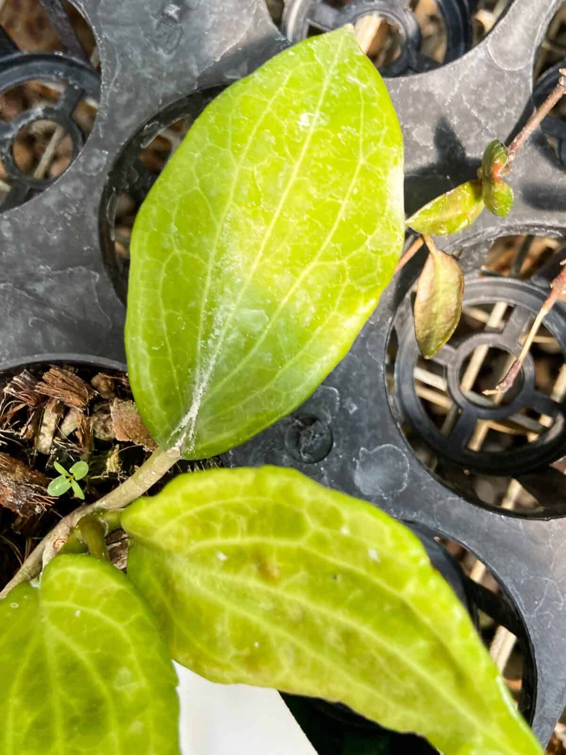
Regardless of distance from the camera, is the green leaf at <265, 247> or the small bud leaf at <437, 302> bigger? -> green leaf
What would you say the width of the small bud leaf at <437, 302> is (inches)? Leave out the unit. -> 0.5
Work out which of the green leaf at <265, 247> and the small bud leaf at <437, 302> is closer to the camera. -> green leaf
